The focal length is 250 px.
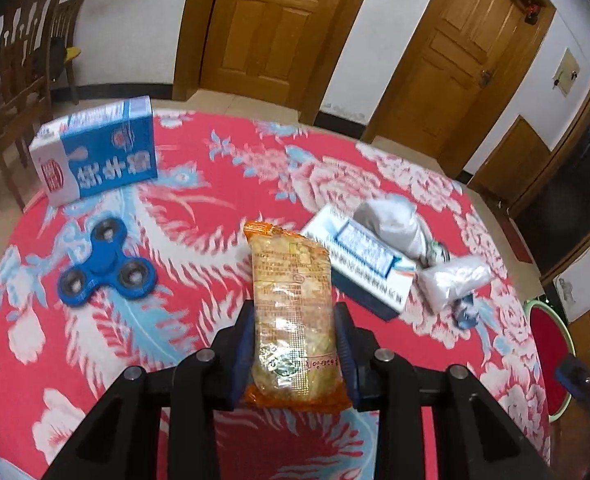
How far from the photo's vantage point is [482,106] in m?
1.412

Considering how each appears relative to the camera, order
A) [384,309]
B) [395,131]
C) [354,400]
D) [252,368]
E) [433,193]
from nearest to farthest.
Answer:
[354,400] < [252,368] < [384,309] < [433,193] < [395,131]

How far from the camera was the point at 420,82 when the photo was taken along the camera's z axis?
4.723 feet

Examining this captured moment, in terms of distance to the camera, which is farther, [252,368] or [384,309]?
[384,309]

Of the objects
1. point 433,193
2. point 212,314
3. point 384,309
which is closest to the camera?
point 212,314

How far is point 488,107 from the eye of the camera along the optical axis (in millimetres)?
1348

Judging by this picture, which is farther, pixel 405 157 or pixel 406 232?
pixel 405 157

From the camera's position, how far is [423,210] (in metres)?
0.279

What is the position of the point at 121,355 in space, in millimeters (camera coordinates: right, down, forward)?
(-98, 64, 106)

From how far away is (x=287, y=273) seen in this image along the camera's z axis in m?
0.126

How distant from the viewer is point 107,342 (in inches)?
4.20

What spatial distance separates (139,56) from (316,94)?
4.058 feet

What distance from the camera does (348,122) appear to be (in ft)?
5.110

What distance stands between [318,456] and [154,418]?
97 mm

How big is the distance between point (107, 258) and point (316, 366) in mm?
138

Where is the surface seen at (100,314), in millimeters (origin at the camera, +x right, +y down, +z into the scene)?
(-119, 45, 114)

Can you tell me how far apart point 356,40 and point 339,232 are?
1.519 meters

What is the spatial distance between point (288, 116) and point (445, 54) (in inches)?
51.72

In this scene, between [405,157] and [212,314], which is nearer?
[212,314]

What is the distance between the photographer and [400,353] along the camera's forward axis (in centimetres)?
15.4

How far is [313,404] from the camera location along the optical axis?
0.311ft

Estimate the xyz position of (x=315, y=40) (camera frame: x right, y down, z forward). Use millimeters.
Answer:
(129, -1292, 1251)

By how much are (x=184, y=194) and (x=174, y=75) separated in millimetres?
1629
